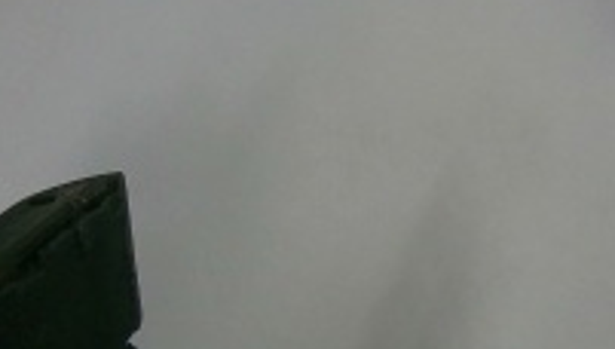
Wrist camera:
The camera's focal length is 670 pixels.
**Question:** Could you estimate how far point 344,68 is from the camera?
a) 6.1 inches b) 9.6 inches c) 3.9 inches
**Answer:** b) 9.6 inches

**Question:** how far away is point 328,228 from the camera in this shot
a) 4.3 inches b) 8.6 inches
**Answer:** b) 8.6 inches

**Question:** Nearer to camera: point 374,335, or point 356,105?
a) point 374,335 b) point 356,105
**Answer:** a) point 374,335

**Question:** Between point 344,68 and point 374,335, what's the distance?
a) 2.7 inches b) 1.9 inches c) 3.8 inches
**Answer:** c) 3.8 inches

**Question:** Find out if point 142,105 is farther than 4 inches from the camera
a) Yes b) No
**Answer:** a) Yes

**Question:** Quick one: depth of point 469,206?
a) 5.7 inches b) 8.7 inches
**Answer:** b) 8.7 inches

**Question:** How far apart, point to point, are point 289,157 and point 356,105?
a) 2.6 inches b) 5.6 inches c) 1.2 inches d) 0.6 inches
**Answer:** c) 1.2 inches

